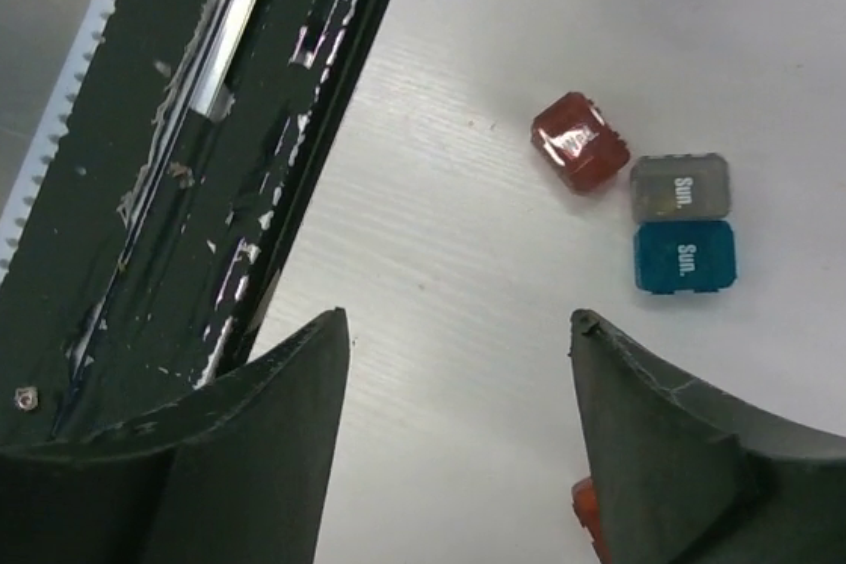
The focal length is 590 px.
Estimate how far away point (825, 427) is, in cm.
25.6
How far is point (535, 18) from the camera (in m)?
0.277
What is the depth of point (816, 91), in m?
0.266
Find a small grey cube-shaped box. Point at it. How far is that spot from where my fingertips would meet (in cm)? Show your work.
Where the fingertips would meet: pixel (459, 321), depth ≈ 14.9 cm
Small grey cube-shaped box: pixel (683, 185), depth ≈ 24.5 cm
Forward = object depth - fingertip depth = 24.5 - 14.9 = 9.6 cm
Right of the fingertips ≈ 9.2 cm
Down from the fingertips ≈ -4.6 cm
Distance = sqrt(forward^2 + right^2 + down^2) = sqrt(9.6^2 + 9.2^2 + (-4.6)^2) = 14.1 cm
